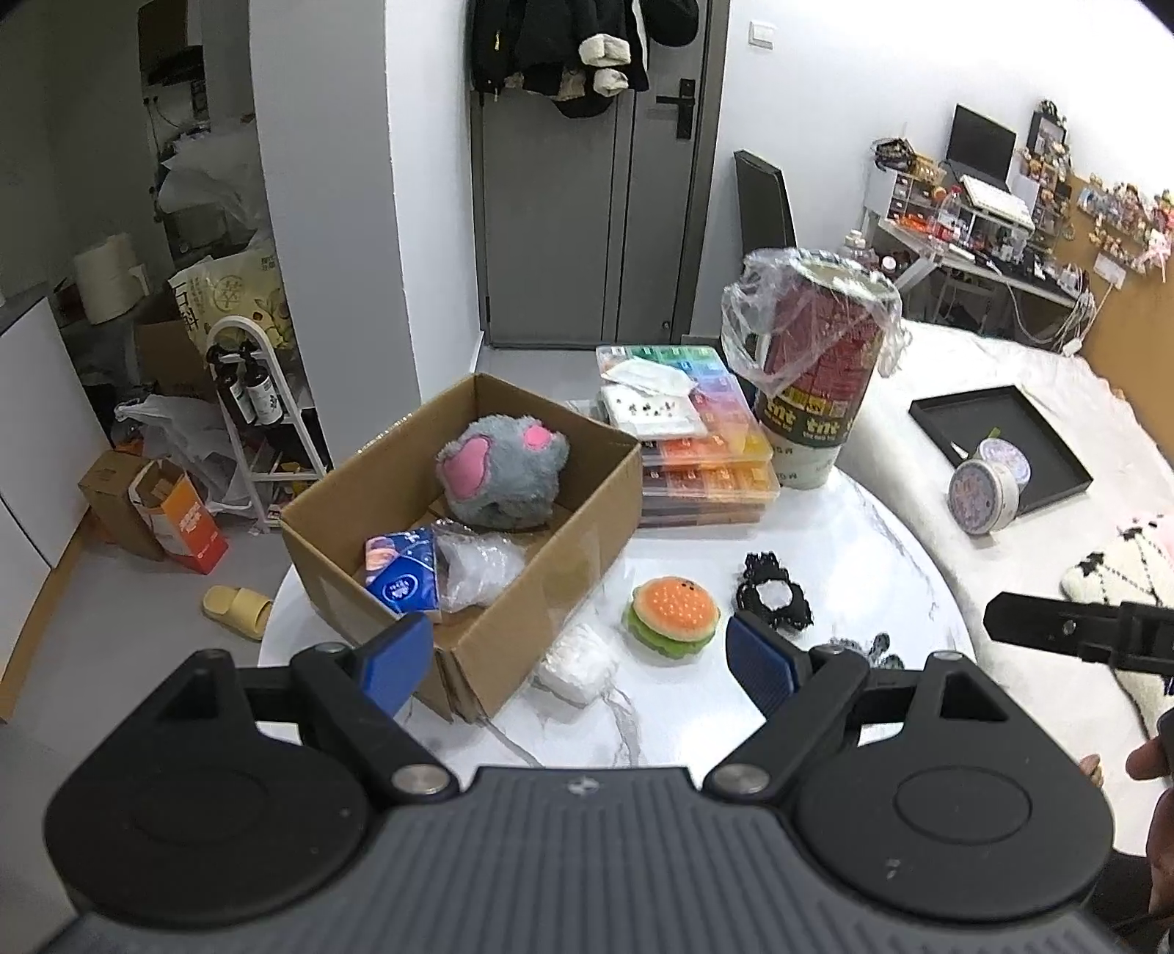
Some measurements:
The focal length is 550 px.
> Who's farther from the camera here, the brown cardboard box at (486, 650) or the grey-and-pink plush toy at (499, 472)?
The grey-and-pink plush toy
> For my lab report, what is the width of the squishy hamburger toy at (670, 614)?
0.060 metres
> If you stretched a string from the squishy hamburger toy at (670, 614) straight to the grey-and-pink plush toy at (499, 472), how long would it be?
0.149 metres
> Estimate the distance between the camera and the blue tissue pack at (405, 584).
0.353 metres
